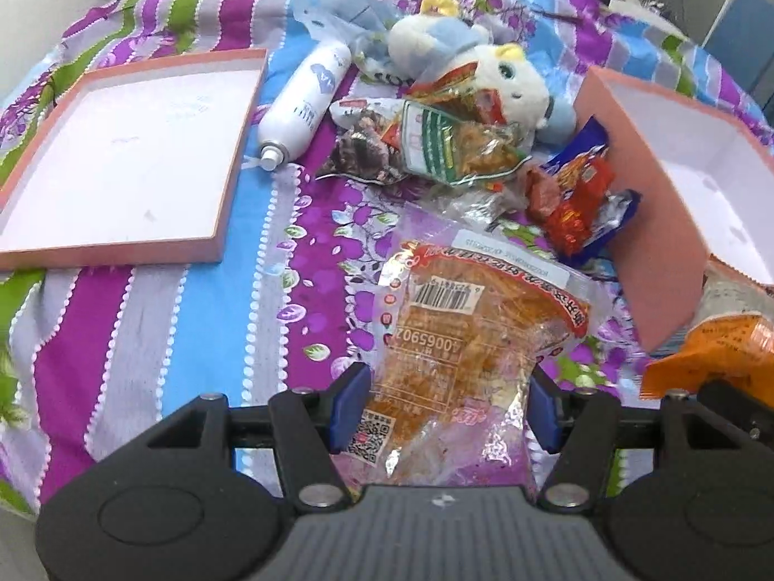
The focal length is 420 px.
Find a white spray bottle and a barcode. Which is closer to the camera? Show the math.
White spray bottle: pixel (286, 131), depth ≈ 37.1 cm
Barcode: pixel (441, 294), depth ≈ 16.2 cm
Compare the depths: 16.2 < 37.1
Closer to the camera: barcode
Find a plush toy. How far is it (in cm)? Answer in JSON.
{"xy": [429, 43], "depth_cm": 44.7}
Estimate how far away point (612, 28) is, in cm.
69.7
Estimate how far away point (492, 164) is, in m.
0.405
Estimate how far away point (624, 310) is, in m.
0.380
